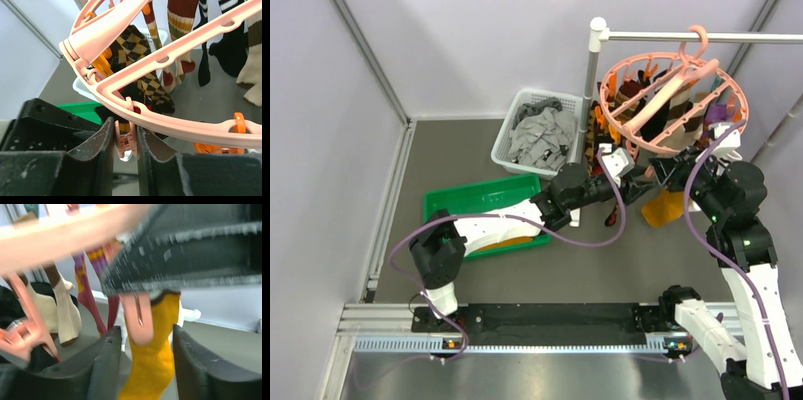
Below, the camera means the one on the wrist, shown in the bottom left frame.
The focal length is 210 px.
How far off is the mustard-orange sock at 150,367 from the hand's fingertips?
19.3 centimeters
